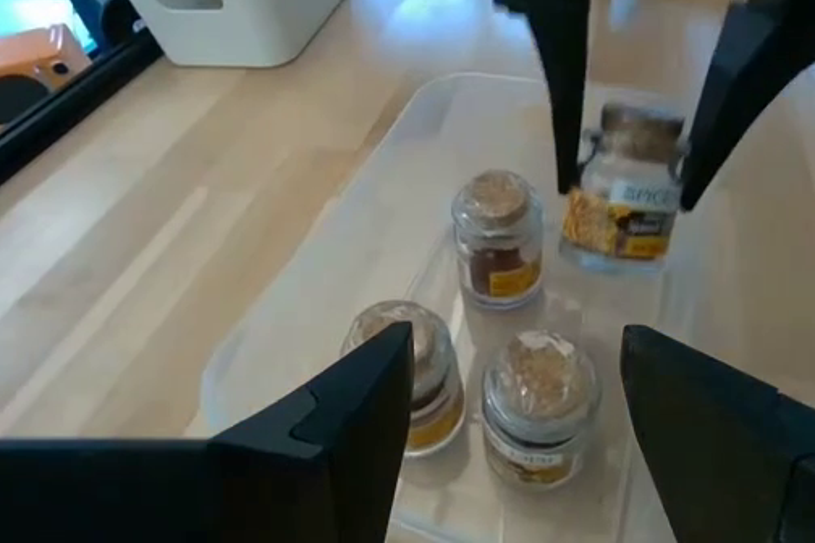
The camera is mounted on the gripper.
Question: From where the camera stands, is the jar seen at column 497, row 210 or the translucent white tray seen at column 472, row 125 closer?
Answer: the jar

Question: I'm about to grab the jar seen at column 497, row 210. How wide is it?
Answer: 3.7 cm

